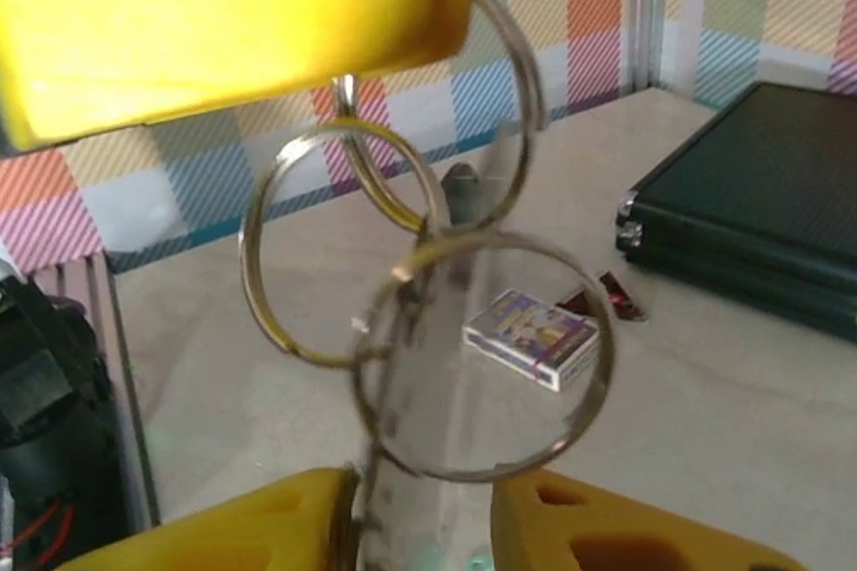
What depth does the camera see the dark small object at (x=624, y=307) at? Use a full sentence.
The estimated depth of the dark small object at (x=624, y=307) from the camera is 0.520 metres.
